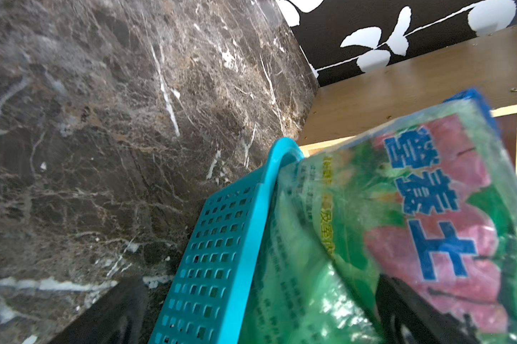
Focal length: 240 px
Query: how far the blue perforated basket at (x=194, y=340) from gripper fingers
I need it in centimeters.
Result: 7.1cm
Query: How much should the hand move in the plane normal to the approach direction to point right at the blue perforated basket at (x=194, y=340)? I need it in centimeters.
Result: left 3.8cm, down 5.8cm
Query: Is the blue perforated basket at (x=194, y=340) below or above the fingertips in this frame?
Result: below
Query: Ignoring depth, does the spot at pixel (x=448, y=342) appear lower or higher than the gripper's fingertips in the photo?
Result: lower
